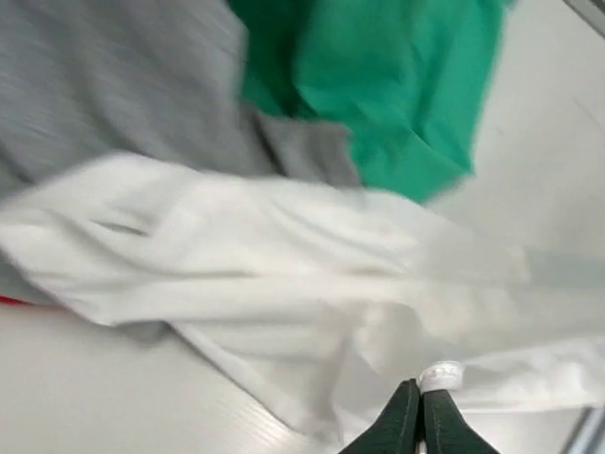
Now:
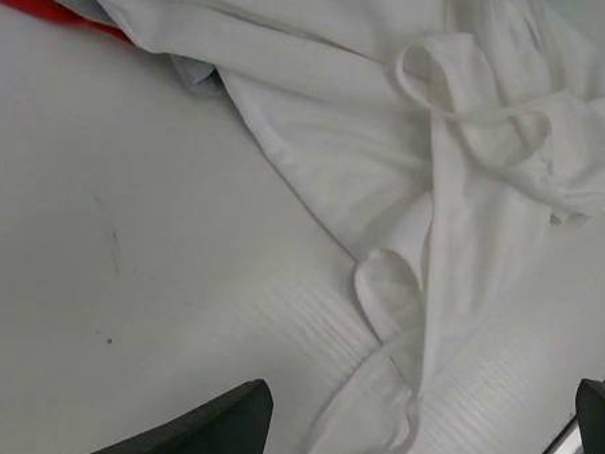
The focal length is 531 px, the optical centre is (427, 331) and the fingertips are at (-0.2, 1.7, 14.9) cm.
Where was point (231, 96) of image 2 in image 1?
[186, 337]
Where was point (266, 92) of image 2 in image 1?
[217, 327]
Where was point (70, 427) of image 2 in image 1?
out of view
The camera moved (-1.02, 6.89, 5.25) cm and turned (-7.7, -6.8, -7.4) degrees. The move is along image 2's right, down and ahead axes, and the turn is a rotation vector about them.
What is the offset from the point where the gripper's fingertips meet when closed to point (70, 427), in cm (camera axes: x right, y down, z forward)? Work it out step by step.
Same point in image 1: out of view, so can't triangulate
Depth ≈ 24.3 cm
Right of the camera ≈ -16.6 cm
Down from the camera ≈ 4.5 cm
Offset = (right, down, depth) - fingertips = (-16.6, 4.5, 24.3) - (-0.2, 1.7, 14.9) = (-16.4, 2.8, 9.4) cm
Between the fingers? no
